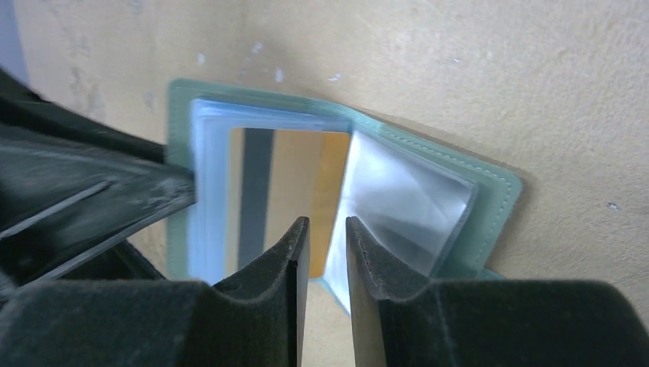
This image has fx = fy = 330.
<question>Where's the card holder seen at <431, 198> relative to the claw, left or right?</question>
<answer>Looks like right.</answer>
